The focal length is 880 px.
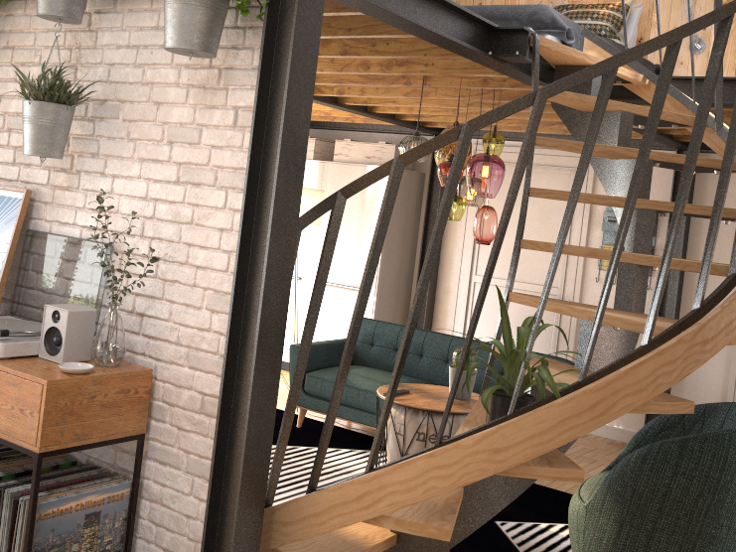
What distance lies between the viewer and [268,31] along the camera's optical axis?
2855 mm

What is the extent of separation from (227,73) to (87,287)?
1020mm

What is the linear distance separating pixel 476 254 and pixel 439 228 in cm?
505

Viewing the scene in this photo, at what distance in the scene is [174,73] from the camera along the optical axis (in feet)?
10.6

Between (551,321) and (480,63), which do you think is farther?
(551,321)

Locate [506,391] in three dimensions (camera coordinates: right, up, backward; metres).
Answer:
(0.47, -0.39, -2.99)

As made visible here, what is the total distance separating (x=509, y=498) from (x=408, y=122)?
4.68 metres

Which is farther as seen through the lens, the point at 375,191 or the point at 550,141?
the point at 375,191

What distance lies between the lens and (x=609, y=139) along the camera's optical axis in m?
4.05

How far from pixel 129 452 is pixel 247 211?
107 cm

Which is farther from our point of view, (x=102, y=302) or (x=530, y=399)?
(x=102, y=302)

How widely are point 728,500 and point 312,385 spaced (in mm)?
3336

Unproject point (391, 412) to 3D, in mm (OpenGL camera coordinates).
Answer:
(132, -736, -4841)

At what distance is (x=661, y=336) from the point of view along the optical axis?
113 inches

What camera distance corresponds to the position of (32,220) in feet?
12.1

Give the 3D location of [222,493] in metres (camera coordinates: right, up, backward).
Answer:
(-0.48, -0.72, -3.01)

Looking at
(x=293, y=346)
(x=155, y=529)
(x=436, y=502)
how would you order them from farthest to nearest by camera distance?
1. (x=293, y=346)
2. (x=155, y=529)
3. (x=436, y=502)

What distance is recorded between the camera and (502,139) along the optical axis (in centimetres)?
503

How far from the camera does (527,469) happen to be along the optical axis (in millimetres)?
2779

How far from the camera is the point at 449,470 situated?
2.78 metres

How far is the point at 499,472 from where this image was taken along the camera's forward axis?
276 cm

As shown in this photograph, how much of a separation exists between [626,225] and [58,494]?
206 centimetres

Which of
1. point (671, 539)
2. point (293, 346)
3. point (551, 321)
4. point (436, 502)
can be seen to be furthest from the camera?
point (551, 321)
